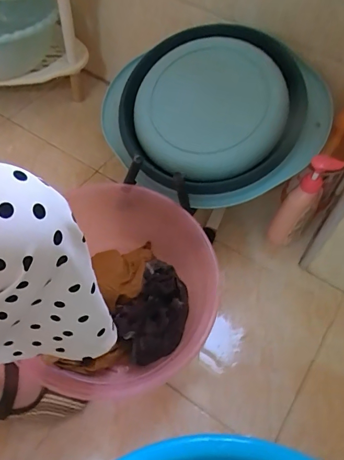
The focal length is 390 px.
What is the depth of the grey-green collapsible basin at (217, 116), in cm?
71.3
